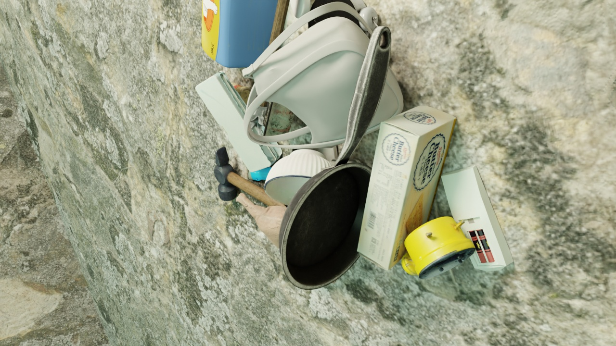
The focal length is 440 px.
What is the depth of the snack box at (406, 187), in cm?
60.6
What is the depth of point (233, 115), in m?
0.800
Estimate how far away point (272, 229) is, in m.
0.732
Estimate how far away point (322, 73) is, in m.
0.556
